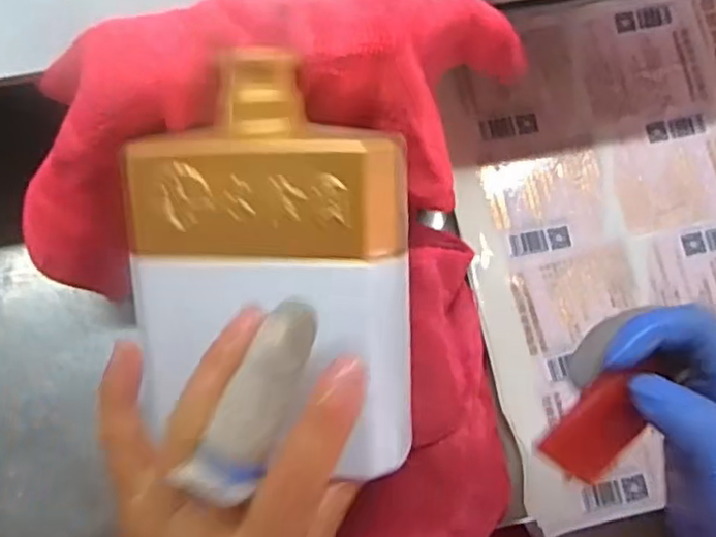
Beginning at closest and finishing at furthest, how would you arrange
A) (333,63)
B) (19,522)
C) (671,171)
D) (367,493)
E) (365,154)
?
(365,154) < (333,63) < (367,493) < (19,522) < (671,171)

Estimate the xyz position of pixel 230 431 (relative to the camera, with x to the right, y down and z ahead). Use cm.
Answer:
(-4.1, 5.2, 22.1)

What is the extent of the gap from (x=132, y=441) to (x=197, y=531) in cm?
4.1

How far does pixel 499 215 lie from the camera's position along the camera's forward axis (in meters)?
0.410

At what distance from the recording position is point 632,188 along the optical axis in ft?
1.383

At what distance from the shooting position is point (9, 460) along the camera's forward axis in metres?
0.378

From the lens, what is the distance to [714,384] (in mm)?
260

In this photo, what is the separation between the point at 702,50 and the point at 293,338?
0.359m

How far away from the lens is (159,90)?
26.9 centimetres

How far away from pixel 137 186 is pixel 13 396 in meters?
0.192

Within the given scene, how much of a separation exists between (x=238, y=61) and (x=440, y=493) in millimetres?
220

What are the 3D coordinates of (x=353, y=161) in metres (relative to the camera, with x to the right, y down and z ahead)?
(-0.001, -0.039, 0.248)

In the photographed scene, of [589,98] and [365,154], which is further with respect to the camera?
[589,98]

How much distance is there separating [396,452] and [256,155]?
13.2 centimetres

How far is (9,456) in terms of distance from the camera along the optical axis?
0.379 metres

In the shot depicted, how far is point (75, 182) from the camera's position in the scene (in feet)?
0.963

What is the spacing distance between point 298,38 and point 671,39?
283 millimetres

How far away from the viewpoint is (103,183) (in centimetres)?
29.3

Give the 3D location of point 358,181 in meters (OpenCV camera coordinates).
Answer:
(0.000, -0.032, 0.250)

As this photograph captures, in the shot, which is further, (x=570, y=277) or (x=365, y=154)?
(x=570, y=277)

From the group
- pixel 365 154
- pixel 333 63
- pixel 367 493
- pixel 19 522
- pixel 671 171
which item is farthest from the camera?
pixel 671 171

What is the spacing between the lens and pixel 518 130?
424 mm

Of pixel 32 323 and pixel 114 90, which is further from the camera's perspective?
pixel 32 323
